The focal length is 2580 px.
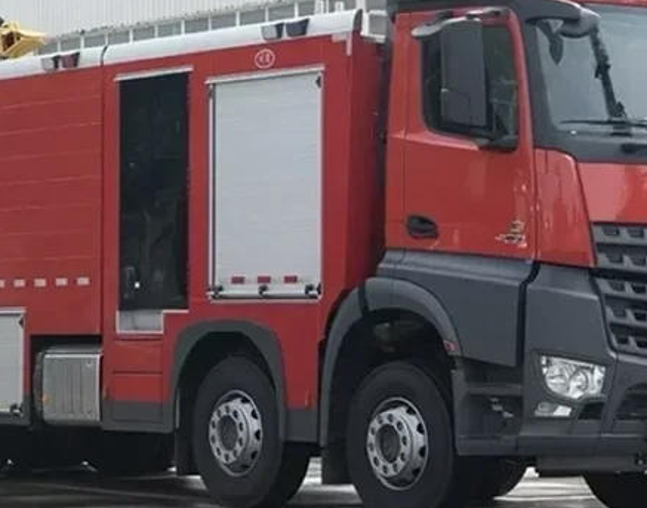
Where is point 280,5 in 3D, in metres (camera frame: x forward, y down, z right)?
(37.56, -3.62, -0.62)

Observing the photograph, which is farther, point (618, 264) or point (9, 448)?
point (9, 448)

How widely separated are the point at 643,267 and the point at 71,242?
16.4ft

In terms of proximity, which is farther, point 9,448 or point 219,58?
point 9,448

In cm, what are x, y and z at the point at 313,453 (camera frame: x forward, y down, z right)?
(1706, 132, -7)

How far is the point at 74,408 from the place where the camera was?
18498 mm

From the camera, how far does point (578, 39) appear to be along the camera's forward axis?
15429mm

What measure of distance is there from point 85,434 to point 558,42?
22.1ft

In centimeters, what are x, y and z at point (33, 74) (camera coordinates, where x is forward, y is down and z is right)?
(1920, -134, -216)

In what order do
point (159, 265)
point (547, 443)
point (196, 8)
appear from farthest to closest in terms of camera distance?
point (196, 8)
point (159, 265)
point (547, 443)

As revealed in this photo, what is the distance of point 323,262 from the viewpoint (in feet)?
53.7

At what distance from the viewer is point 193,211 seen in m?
17.5

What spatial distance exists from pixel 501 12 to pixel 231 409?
3.42 meters

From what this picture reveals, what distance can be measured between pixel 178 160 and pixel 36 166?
1.78 metres

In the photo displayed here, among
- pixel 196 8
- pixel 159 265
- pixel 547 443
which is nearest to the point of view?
pixel 547 443

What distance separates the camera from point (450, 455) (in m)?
15.5

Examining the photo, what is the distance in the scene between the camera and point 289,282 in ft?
54.6

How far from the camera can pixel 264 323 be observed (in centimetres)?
1677

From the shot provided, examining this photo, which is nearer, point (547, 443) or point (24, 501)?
point (547, 443)

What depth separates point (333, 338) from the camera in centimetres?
1614

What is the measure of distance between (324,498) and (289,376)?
2260 mm

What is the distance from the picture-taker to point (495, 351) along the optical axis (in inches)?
598

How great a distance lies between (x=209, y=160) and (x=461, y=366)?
9.43ft
